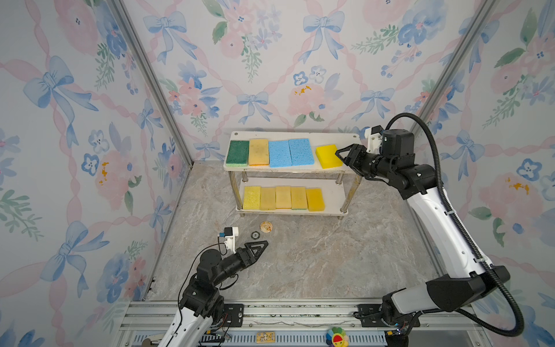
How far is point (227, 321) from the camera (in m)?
0.739
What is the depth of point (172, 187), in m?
1.090
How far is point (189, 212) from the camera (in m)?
1.029
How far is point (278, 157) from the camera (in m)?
0.746
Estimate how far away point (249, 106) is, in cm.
100.8
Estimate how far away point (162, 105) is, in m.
0.960
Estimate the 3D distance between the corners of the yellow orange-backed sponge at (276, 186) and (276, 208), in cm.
11.1
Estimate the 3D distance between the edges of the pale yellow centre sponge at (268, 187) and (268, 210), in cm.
11.1
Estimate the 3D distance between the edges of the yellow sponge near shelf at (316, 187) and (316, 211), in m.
0.114
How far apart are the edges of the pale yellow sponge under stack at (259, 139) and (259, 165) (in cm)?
11.1
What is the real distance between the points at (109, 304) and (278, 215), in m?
0.665
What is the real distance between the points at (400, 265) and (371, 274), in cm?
13.1
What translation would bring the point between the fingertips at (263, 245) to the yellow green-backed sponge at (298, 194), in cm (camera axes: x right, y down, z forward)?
14.1, -16.7, 23.7
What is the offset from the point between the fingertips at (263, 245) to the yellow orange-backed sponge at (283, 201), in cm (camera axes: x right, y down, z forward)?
7.2, -13.5, 21.1
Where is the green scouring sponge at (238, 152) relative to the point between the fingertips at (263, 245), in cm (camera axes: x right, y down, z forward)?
-8.7, -32.2, -0.3
